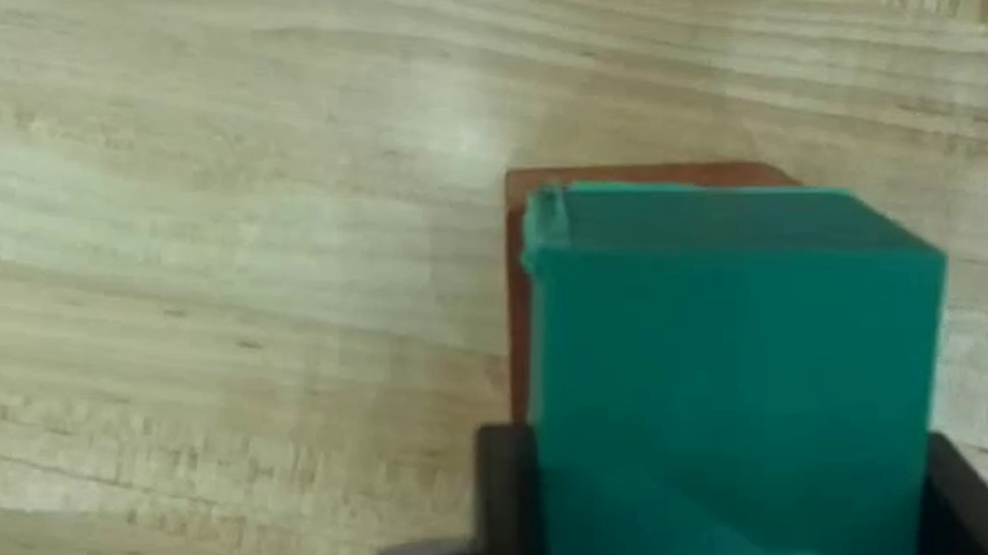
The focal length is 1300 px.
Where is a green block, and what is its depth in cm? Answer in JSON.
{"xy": [737, 302], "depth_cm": 14.6}
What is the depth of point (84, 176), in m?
0.252
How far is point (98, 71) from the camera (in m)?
0.246
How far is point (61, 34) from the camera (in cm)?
24.5
